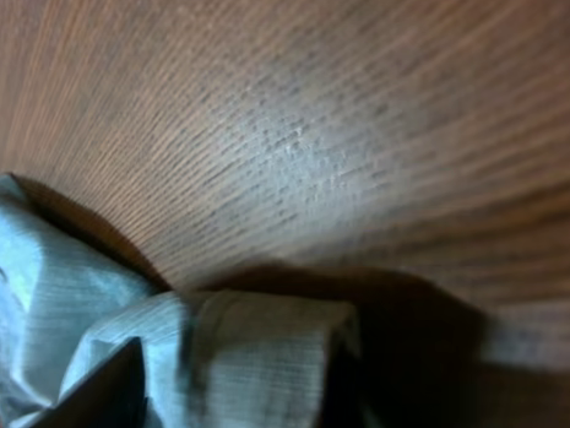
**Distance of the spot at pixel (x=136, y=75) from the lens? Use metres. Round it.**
I'd estimate 0.11 m.

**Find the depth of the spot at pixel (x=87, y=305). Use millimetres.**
151 mm from the camera.

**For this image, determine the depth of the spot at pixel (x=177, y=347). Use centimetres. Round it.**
Roughly 9 cm from the viewpoint.

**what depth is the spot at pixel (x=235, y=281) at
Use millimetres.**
It's about 116 mm away.

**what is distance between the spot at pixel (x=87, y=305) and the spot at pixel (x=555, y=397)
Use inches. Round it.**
The distance is about 6 in.

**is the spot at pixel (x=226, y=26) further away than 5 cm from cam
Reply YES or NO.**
YES

